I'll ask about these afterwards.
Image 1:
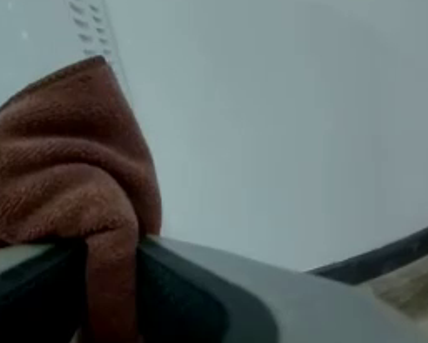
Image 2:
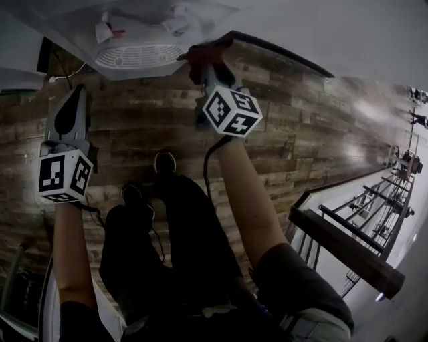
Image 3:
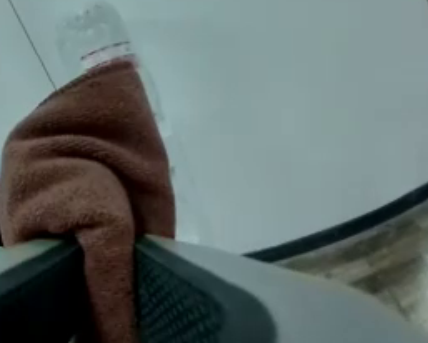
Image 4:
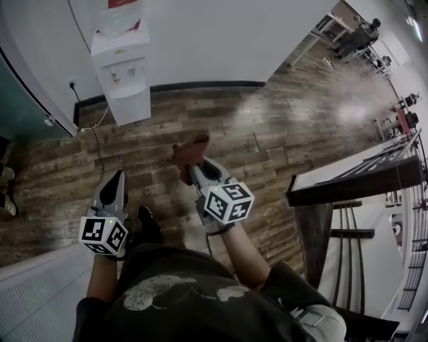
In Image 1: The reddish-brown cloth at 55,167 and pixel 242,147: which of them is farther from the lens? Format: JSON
{"estimate": "pixel 242,147"}
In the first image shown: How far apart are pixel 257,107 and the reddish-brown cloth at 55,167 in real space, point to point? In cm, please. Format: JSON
{"estimate_cm": 33.1}
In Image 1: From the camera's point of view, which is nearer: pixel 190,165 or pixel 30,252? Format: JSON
{"estimate": "pixel 30,252"}
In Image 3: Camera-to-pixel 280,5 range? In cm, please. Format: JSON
{"estimate_cm": 83.4}
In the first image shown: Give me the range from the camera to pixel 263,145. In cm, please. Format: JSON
{"estimate_cm": 40.7}
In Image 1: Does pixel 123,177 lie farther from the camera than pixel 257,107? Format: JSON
{"estimate": false}
